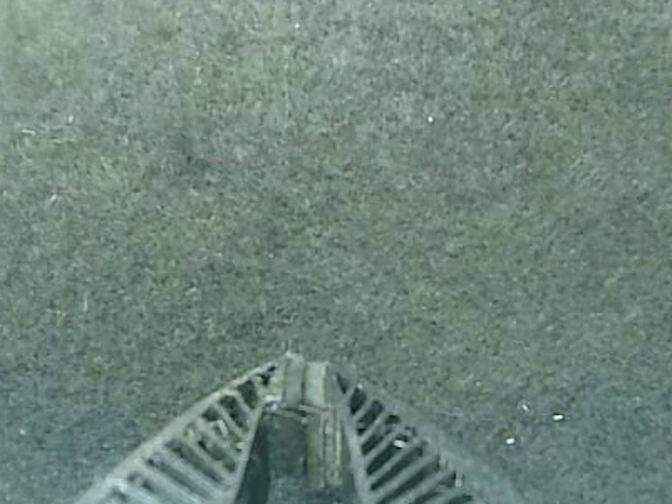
Query: what depth is the surface at <71, 273> at
Reply in plain English.
Result: 148 millimeters from the camera.
Query: How far away does the surface at <572, 488> sit from the point where this was shot? Reply in plain English.
Result: About 129 millimeters.
Query: Of the surface at <294, 412> and the surface at <240, 238>, which is a longer way from the camera? Reply in plain English.
Result: It would be the surface at <240, 238>.
Query: Along the viewing direction, how far away is the surface at <573, 86>? Reply in plain English.
Result: The depth is 138 millimeters.
Query: Tell me the distance from the viewpoint to the surface at <552, 19>. Reply in plain English.
Result: 140 millimeters from the camera.
Query: How long would a straight line from the surface at <572, 488> to the surface at <240, 238> be? Reply in plain English.
Result: It comes to 75 millimeters.
